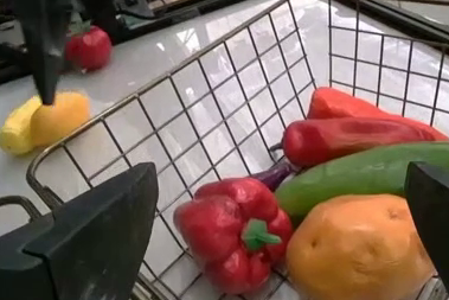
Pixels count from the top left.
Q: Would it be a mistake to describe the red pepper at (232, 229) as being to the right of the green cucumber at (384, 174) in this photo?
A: yes
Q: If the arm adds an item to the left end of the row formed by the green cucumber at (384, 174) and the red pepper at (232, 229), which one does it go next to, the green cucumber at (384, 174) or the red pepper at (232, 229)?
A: the red pepper
